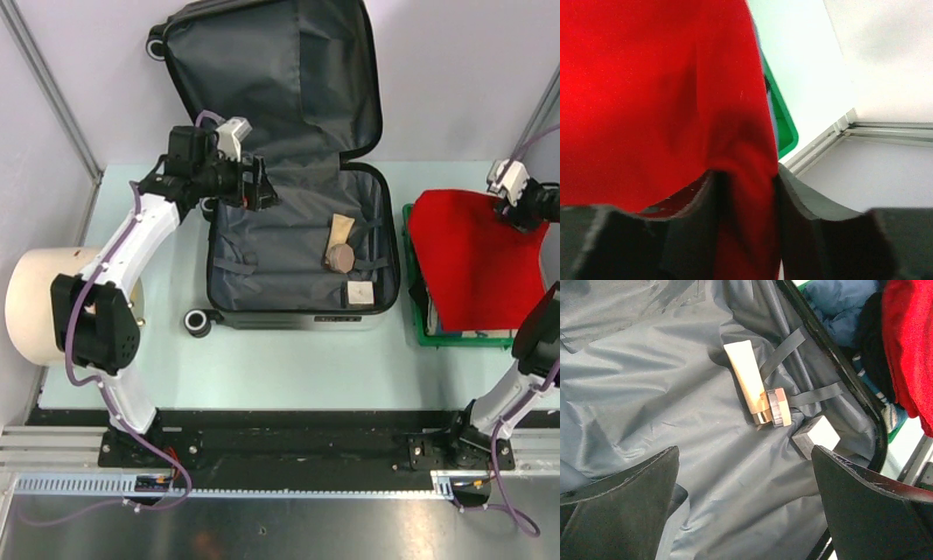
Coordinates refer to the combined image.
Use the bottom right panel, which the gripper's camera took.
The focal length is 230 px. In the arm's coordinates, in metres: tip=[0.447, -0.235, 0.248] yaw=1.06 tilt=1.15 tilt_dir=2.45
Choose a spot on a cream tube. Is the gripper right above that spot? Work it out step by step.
Cream tube: pixel (745, 379)
Where the gripper would land: (693, 462)
Gap right in the image ≈ 0.074 m
Gap up in the image ≈ 0.136 m
Image right, in the arm's axes = (cos(yaw), sin(yaw)) = (cos(1.06), sin(1.06)) = (0.489, 0.872)
Image up, in the arm's axes = (-sin(yaw), cos(yaw)) = (-0.872, 0.489)
Move = gap right × image right + gap up × image up = 0.074 × (0.489, 0.872) + 0.136 × (-0.872, 0.489) = (-0.082, 0.131) m
New position = tip + move = (0.447, -0.235) + (-0.082, 0.131) = (0.365, -0.104) m
Length of the move = √((-0.082)² + 0.131²) = 0.155 m
Lined up (within 0.02 m)? 0.155 ≥ 0.02, so no
